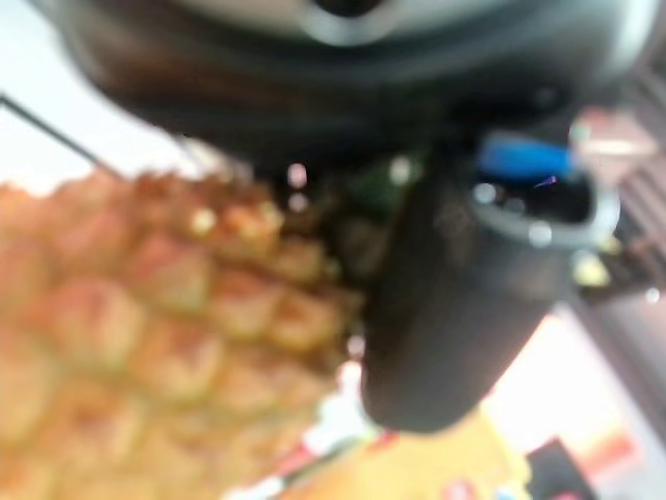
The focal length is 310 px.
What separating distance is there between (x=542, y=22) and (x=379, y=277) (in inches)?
1.68

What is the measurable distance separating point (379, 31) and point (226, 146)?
3.4cm

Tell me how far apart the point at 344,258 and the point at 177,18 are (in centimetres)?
4.9

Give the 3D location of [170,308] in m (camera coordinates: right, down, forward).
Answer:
(-0.031, 0.008, 0.055)

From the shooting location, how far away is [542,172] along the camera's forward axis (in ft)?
0.160

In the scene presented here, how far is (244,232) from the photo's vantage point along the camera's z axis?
0.067m

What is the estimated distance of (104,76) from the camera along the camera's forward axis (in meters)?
0.050

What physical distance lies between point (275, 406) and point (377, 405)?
22mm

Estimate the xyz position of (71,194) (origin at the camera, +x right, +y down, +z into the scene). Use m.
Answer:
(-0.053, -0.013, 0.061)

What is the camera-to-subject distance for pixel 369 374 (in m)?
0.066

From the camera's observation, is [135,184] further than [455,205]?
Yes

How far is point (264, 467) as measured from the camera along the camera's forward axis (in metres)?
0.065

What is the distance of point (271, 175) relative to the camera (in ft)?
0.234

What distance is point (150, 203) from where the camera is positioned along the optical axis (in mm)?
62

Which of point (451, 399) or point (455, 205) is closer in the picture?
point (455, 205)

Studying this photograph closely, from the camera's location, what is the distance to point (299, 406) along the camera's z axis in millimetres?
62
